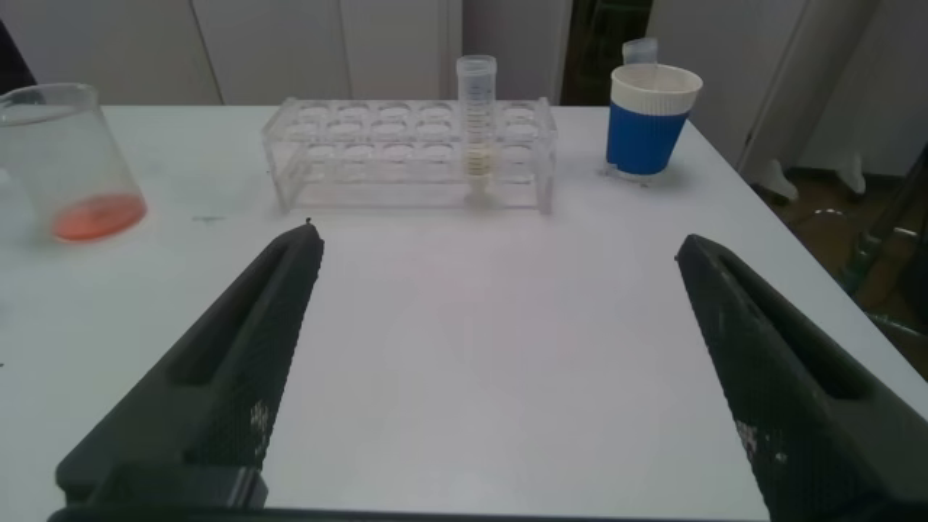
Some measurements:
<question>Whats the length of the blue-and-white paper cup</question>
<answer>about 10.3 centimeters</answer>
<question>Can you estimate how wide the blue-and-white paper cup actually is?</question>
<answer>about 6.4 centimeters</answer>
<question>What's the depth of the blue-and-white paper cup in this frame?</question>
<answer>about 41.5 centimeters</answer>
